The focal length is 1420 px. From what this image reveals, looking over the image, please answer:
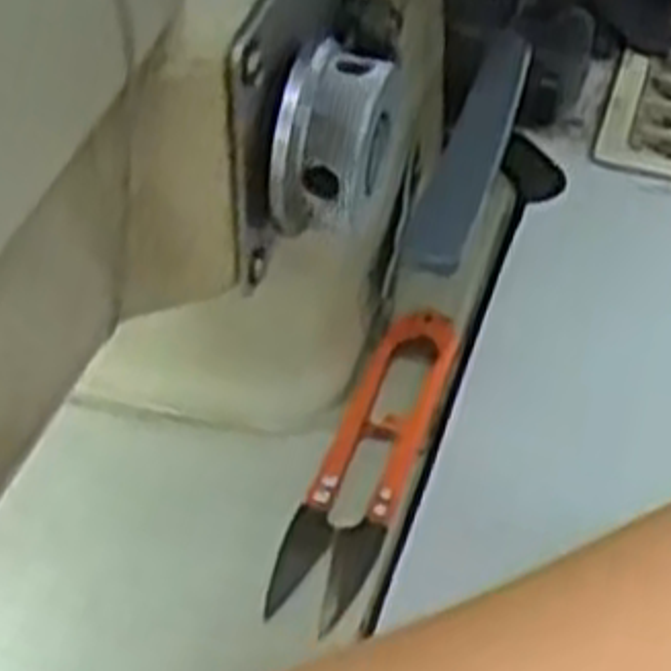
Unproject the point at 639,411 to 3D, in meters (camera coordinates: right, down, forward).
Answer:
(0.097, 0.024, 0.454)

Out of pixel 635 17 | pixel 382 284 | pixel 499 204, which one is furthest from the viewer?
pixel 635 17

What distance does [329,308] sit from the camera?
423mm

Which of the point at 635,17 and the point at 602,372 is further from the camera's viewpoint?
the point at 635,17

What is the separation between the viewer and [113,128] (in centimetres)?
25.3

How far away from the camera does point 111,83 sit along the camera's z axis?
0.758ft

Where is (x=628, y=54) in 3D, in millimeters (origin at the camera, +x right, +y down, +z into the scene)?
(111, -106, 551)

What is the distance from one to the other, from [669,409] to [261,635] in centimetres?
16.2

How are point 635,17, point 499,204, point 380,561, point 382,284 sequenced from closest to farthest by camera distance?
point 380,561 → point 382,284 → point 499,204 → point 635,17

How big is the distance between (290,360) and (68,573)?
0.090 meters

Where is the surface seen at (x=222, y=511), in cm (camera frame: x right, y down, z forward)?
(-3.1, 4.9, 39.3)

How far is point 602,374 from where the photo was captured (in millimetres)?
458

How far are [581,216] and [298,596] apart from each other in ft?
0.597

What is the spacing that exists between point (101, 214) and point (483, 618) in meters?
0.104

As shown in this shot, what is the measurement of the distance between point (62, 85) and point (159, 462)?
20.5 cm

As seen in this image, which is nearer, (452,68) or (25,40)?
(25,40)

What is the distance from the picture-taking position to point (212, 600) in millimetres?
376

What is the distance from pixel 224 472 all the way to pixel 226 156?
153 millimetres

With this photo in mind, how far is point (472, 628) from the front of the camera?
0.268 m

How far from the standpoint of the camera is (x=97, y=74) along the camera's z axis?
0.227 m

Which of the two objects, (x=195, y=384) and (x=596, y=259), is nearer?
(x=195, y=384)

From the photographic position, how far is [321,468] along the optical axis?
40.3 cm

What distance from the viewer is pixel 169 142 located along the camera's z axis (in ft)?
0.865
